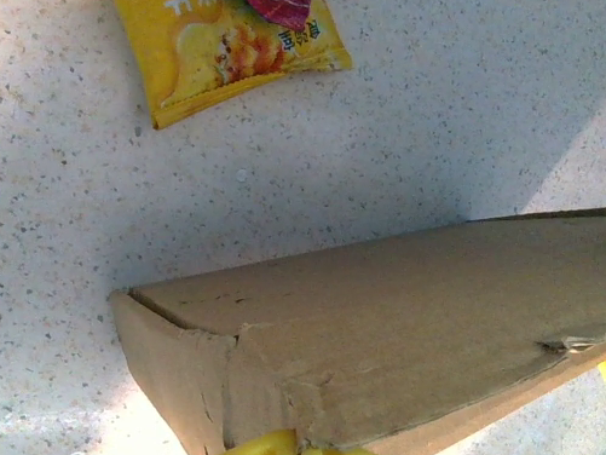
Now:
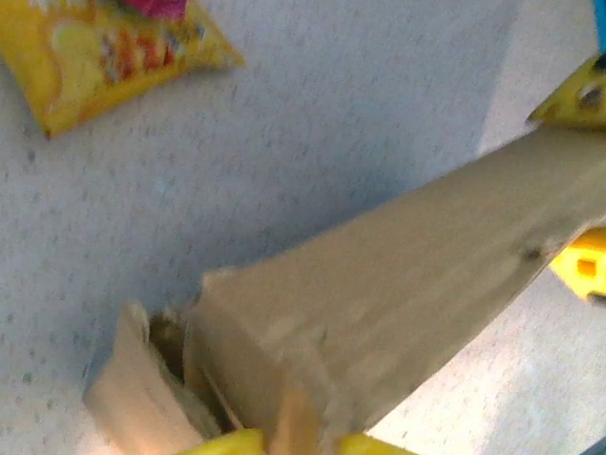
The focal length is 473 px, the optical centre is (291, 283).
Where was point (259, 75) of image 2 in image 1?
[363, 74]
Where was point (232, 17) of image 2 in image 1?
[353, 10]
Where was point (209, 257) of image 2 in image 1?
[270, 243]
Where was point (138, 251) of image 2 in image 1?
[210, 228]
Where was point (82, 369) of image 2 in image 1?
hidden
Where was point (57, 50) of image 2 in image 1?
[179, 51]
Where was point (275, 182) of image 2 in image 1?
[348, 183]
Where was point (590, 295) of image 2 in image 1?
moved
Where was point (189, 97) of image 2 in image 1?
[289, 90]
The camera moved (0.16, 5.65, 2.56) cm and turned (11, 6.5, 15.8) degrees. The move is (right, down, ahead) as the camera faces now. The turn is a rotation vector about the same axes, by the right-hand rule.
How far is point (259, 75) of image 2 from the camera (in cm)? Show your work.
In image 1: (363, 74)
Lens distortion: small
With the camera's turn undone = (363, 74) rotated by (-11, -6.5, -15.8) degrees = (263, 171)
Parallax in y = 171 − 75 = 96 px
Pixels from centre = 171 − 283 = -112 px
Depth = (focal length × move down − pixels from centre × move ahead) ÷ parallax = (473 × 5.65 − (-112) × 2.56) ÷ 96 = (2672.45 − (-286.72)) ÷ 96 = 2959.17 ÷ 96 = 30.8 cm
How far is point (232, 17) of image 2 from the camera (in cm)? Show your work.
In image 1: (353, 10)
Lens distortion: small
With the camera's turn undone = (353, 10) rotated by (-11, -6.5, -15.8) degrees = (238, 121)
Parallax in y = 121 − 17 = 104 px
Pixels from centre = 121 − 283 = -162 px
Depth = (focal length × move down − pixels from centre × move ahead) ÷ parallax = (473 × 5.65 − (-162) × 2.56) ÷ 104 = (2672.45 − (-414.72)) ÷ 104 = 3087.17 ÷ 104 = 29.7 cm
